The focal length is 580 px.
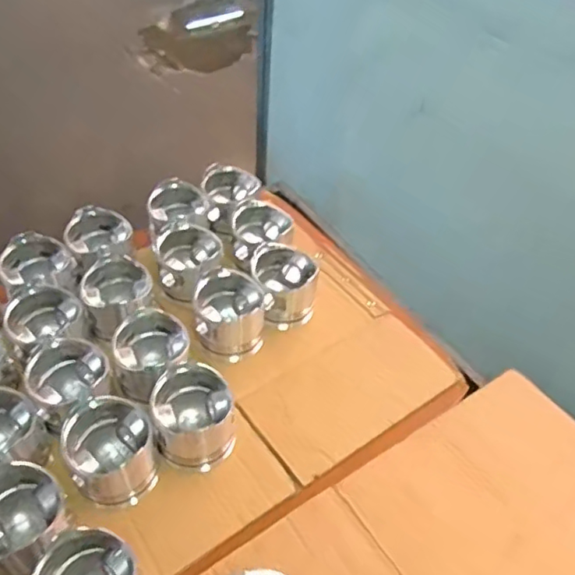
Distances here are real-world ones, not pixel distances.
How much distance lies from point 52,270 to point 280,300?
0.982 feet

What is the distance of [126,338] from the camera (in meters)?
0.695

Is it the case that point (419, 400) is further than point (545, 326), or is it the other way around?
point (545, 326)

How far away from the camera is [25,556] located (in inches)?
20.38

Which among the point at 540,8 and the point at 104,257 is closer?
the point at 104,257

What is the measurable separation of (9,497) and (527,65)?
116.0 cm

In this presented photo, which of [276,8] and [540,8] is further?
[276,8]

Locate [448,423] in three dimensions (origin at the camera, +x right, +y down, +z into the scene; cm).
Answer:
(19.5, 16.5, 70.4)

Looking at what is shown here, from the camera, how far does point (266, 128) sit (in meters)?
1.853

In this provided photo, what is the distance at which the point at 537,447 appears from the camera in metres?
0.684

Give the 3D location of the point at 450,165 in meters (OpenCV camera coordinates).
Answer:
(0.409, -0.306, 1.453)

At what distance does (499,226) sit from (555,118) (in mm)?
316

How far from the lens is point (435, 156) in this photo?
146.3cm

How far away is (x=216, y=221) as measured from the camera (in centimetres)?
88.3

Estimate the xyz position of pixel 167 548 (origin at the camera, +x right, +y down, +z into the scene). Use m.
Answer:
(-0.123, 0.269, 0.597)

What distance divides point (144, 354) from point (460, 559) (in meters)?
0.422

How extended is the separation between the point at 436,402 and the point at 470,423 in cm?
4.8

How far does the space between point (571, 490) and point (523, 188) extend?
0.868 m

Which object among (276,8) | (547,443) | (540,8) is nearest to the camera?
(547,443)

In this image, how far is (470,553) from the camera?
588 millimetres

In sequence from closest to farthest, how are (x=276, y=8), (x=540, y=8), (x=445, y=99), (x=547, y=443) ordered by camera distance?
(x=547, y=443)
(x=540, y=8)
(x=445, y=99)
(x=276, y=8)

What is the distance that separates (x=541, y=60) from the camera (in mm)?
1135

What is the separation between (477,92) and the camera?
1279mm
